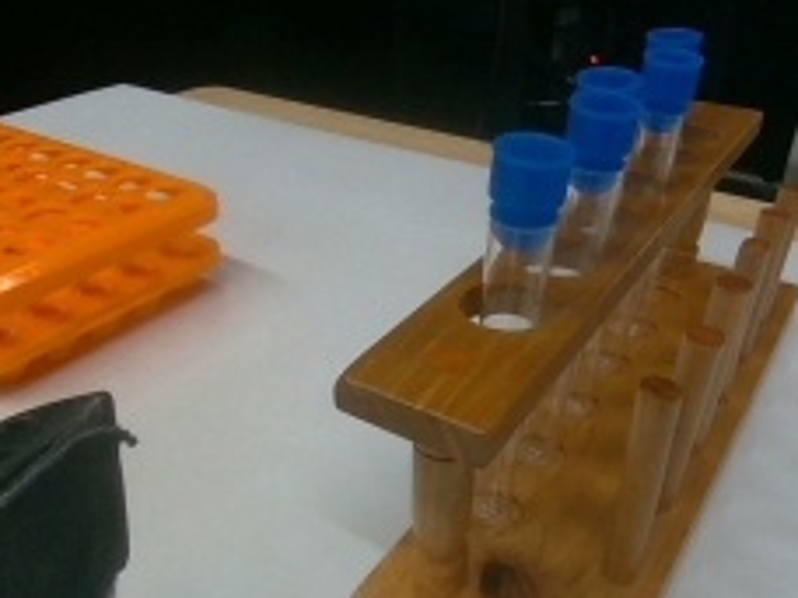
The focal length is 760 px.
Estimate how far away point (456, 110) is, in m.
1.596
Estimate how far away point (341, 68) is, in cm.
160.7
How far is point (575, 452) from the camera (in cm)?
24.2
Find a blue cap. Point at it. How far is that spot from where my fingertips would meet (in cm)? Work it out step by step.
Where the fingertips would meet: pixel (475, 424), depth ~ 11.2 cm
Blue cap: pixel (526, 173), depth ~ 14.2 cm
Forward = object depth - fingertip depth = 14.2 - 11.2 = 3.0 cm
Right of the fingertips ~ 1.2 cm
Down from the fingertips ~ -4.5 cm
Distance = sqrt(forward**2 + right**2 + down**2) = sqrt(3.0**2 + 1.2**2 + (-4.5)**2) = 5.5 cm
